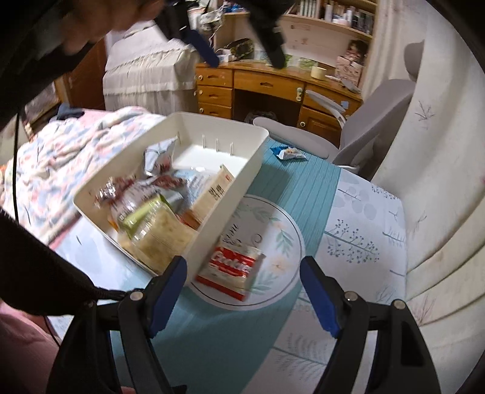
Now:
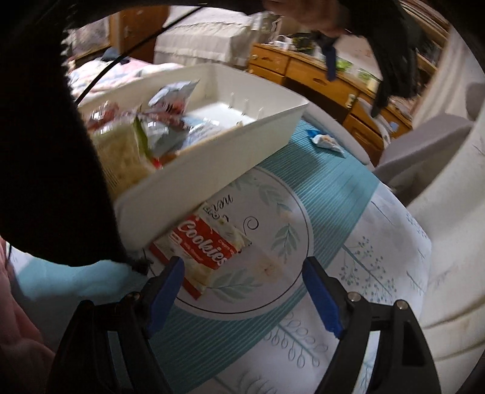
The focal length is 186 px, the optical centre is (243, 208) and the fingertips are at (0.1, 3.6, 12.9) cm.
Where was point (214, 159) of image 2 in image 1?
[222, 208]
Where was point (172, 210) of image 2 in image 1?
[205, 249]
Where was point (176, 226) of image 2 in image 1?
[210, 258]
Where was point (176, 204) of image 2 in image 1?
[206, 245]
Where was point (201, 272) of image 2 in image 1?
[239, 281]
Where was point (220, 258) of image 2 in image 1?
[247, 268]
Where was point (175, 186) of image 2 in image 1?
[206, 235]
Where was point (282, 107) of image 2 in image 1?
[248, 139]
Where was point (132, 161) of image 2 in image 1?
[174, 229]
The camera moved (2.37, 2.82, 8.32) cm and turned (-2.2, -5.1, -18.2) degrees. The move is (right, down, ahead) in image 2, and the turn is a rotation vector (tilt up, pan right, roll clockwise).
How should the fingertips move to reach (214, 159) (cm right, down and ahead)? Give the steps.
In image 1: (222, 208)
Lens distortion: small
Without the rotation = (222, 208) rotated by (2.2, 5.1, 18.2) degrees = (241, 197)
Parallax in y = 197 − 159 = 38 px
Pixels from centre = 197 − 208 = -11 px
Depth = (focal length × move down − pixels from centre × move ahead) / parallax = (186 × 2.82 − (-11) × 8.32) / 38 = (524.52 − (-91.52)) / 38 = 616.04 / 38 = 16.2 cm
Right of the camera ≈ -2.6 cm
Down from the camera ≈ -4.4 cm
From the fingertips = (right, down, depth) − fingertips = (-2.6, -4.4, 16.2) − (0.1, 3.6, 12.9) = (-2.7, -8.0, 3.3) cm
Between the fingers? no
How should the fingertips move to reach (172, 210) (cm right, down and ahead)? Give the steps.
In image 1: (205, 249)
Lens distortion: too large to triangulate
Depth by eye ≈ 16.2 cm
Right of the camera ≈ -6.5 cm
Down from the camera ≈ 0.2 cm
From the fingertips = (right, down, depth) − fingertips = (-6.5, 0.2, 16.2) − (0.1, 3.6, 12.9) = (-6.6, -3.4, 3.3) cm
Between the fingers? no
